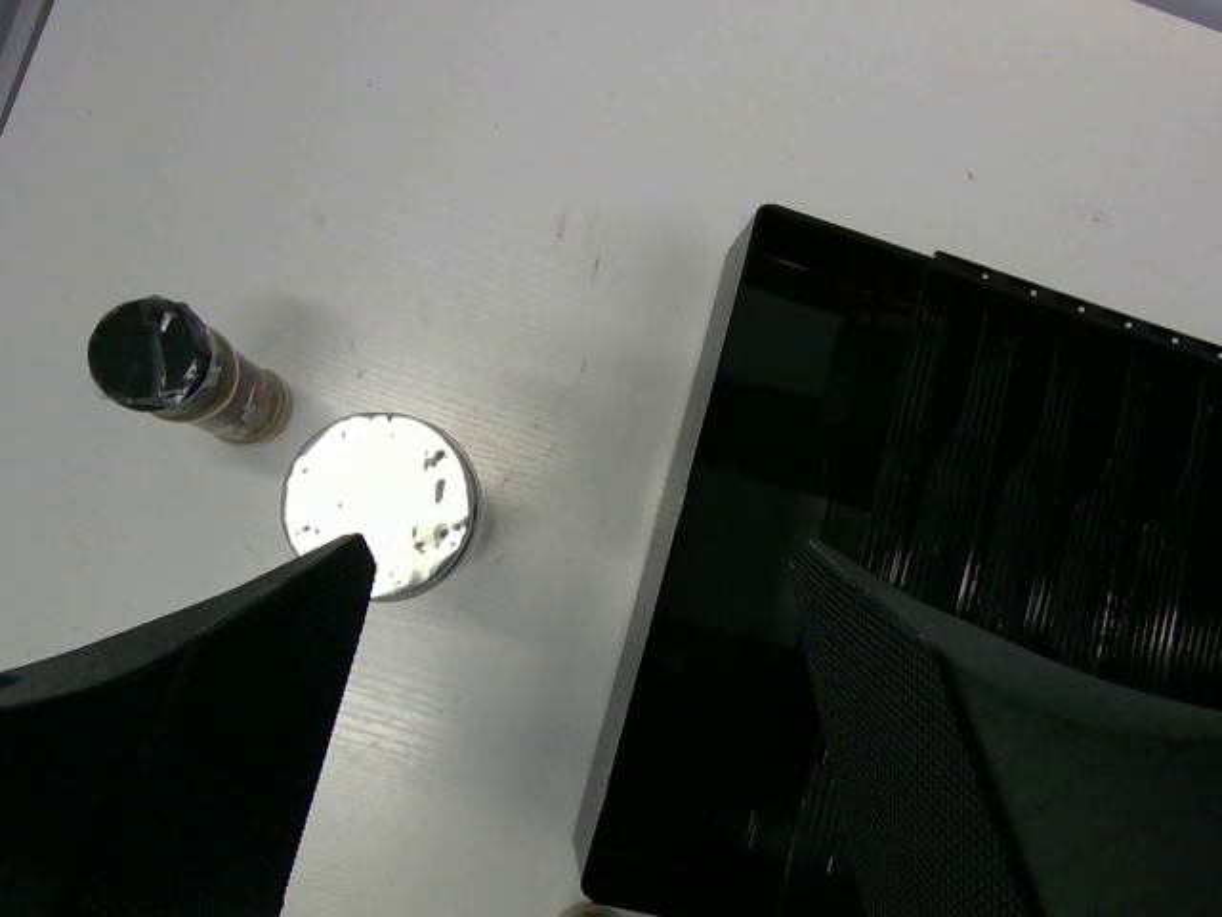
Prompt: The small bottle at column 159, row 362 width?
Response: About 3.8 centimetres, judging by the image.

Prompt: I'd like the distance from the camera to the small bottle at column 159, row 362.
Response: It's about 25.8 centimetres away.

